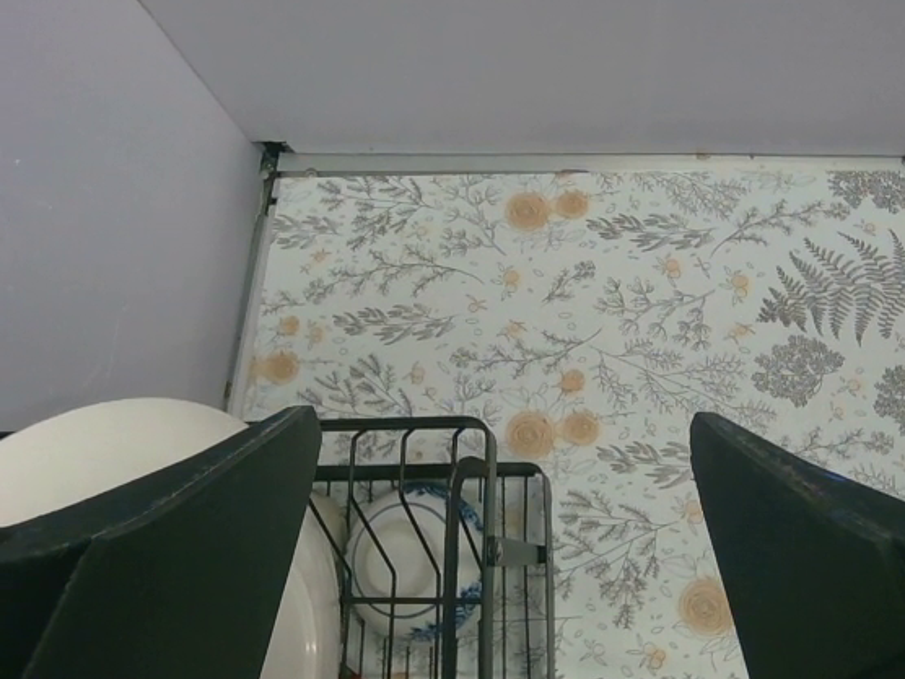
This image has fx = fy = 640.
(1) how far left or right do the fingers have to go to be in line with the white bowl at (393, 562)
Use millimeters.
Solution: left: 76 millimetres
(2) To grab the plate at (98, 458), do I steer left or right?
Solution: left
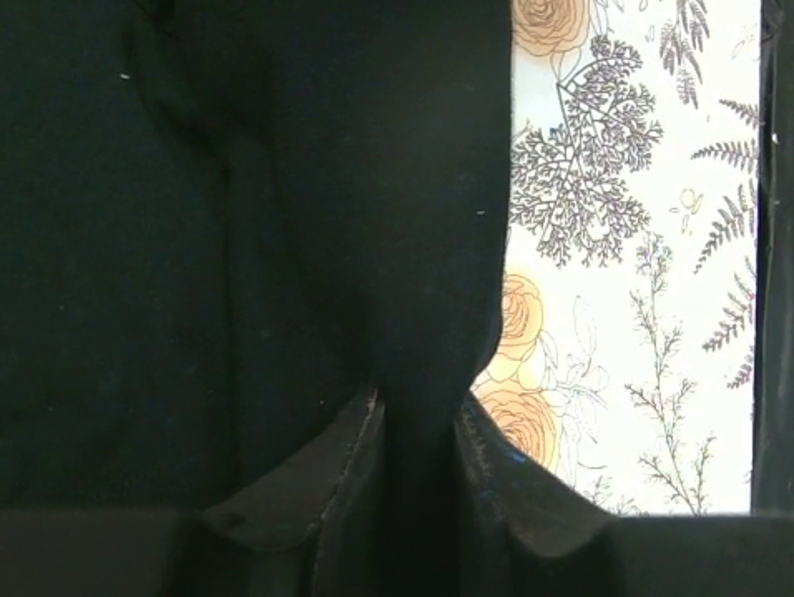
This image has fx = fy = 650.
(3) how far left or right do the fingers have to go to be in line with the black t-shirt at (105, 218)
Use millimeters.
Solution: left: 77 millimetres
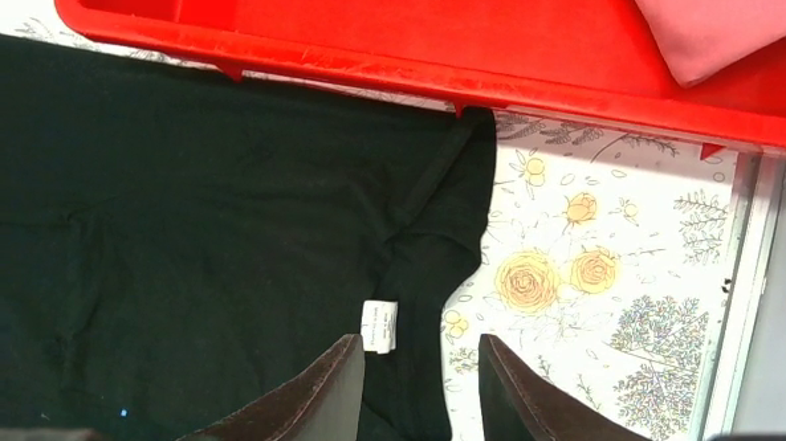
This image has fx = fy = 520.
(4) how far left or right do the fingers have to go to be in line with the white neck label at (381, 326)
Use millimeters.
Solution: left: 26 millimetres
